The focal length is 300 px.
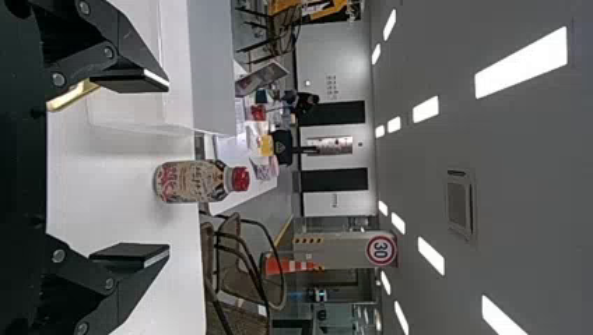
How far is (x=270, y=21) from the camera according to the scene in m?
3.958

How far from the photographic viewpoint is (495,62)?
2.874 meters

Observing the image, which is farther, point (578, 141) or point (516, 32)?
point (516, 32)

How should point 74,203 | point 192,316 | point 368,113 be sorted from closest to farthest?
point 74,203, point 192,316, point 368,113

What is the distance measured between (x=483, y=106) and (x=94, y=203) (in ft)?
11.587

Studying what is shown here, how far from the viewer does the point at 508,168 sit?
106.38 inches

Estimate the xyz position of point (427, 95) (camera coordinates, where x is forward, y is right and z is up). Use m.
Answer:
(4.587, 1.920, 1.076)

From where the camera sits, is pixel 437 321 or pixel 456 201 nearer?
pixel 456 201

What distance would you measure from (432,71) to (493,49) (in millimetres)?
1455

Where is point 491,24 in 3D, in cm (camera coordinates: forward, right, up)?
(293.9, 186.6, 139.1)

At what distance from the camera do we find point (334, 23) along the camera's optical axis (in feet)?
25.625

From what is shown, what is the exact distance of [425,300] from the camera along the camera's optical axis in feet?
15.558

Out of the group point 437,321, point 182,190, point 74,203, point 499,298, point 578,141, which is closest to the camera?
point 74,203

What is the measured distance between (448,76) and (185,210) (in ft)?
13.588

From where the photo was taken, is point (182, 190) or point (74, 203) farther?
point (182, 190)

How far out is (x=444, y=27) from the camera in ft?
12.949

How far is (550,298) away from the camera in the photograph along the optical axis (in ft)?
7.396

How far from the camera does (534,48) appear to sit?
7.656ft

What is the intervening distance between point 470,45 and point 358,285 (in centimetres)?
633.9

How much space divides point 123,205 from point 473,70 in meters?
3.742

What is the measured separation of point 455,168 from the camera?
12.201 ft

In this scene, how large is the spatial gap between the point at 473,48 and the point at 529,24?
2.840ft

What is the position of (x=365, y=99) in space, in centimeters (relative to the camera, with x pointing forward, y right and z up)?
(780.0, 167.2, 171.4)
